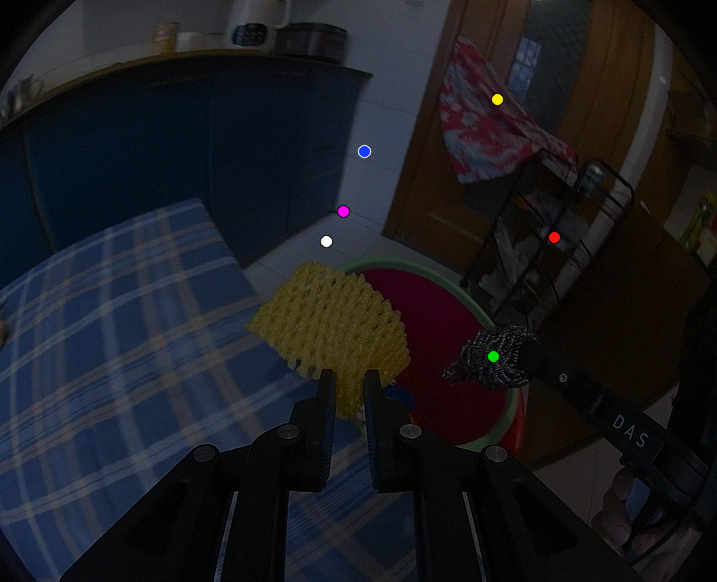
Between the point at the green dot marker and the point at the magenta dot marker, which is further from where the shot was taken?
The point at the magenta dot marker
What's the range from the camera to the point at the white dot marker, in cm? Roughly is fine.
About 126 cm
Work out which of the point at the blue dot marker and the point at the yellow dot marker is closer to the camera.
The point at the yellow dot marker
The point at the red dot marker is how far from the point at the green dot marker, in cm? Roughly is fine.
About 77 cm
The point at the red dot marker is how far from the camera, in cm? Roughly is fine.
About 66 cm
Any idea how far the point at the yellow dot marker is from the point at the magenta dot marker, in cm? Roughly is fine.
About 97 cm
